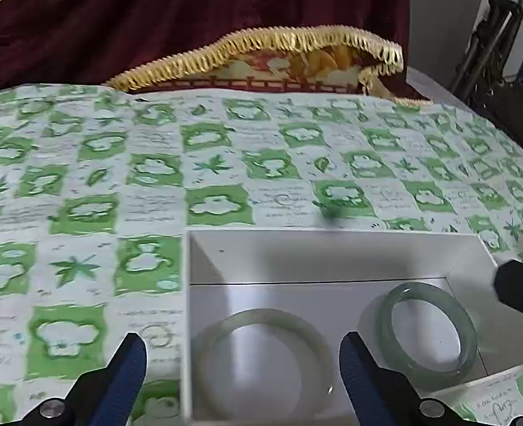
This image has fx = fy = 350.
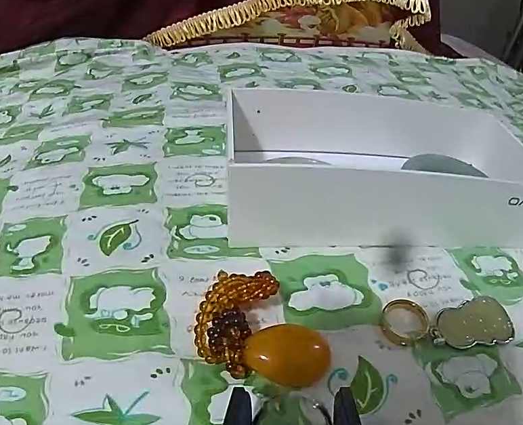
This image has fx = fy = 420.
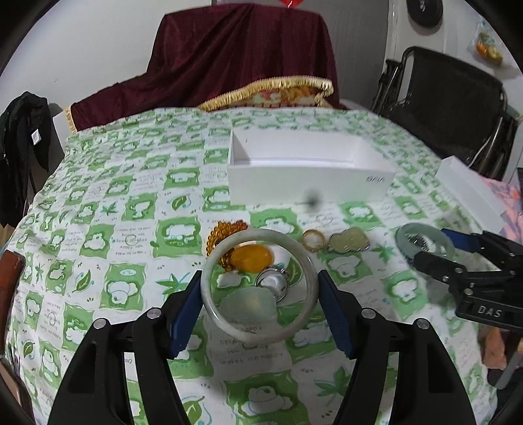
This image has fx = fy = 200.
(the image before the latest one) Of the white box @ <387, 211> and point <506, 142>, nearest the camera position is the white box @ <387, 211>.
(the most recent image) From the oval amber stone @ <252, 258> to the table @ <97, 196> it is 9.1 inches.
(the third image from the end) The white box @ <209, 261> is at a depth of 7.1 inches.
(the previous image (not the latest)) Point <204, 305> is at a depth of 5.8 inches.
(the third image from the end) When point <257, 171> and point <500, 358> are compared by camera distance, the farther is point <257, 171>.
